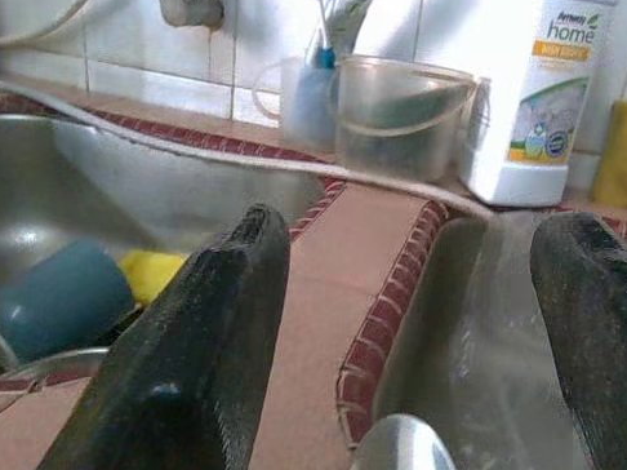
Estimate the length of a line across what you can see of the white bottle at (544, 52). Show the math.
Real span ≈ 6.8 cm
Endpoints: (510, 43), (595, 67)
Apparent span = sqrt((595 - 510)^2 + (67 - 43)^2) = 88 px
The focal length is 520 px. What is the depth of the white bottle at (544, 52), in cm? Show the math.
Depth = focal length * real span / apparent span = 520 * 6.8 / 88 = 40.2 cm
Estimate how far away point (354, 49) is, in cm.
51.2
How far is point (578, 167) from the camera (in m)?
0.48
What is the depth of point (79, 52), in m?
0.60
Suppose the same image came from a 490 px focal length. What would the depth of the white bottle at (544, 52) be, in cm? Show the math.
Depth = focal length * real span / apparent span = 490 * 6.8 / 88 = 37.9 cm
